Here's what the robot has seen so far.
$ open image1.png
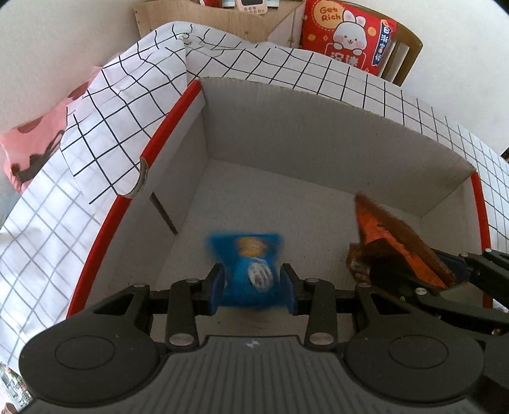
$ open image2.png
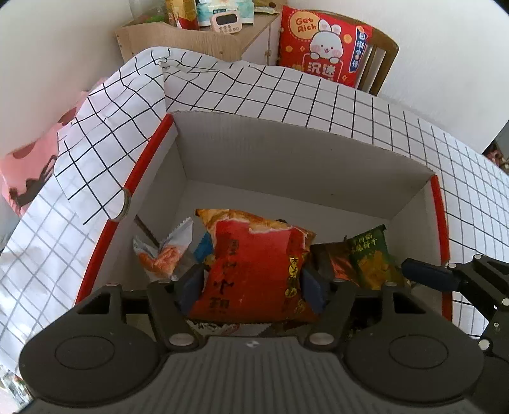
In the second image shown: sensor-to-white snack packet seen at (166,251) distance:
0.163 meters.
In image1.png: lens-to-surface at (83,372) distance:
0.038 meters.
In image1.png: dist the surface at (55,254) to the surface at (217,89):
0.247 meters.
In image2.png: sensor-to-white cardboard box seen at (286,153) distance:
0.225 meters.
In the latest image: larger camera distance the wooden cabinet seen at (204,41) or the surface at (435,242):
The wooden cabinet seen at (204,41).
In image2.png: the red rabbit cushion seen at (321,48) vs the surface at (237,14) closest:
The surface at (237,14).
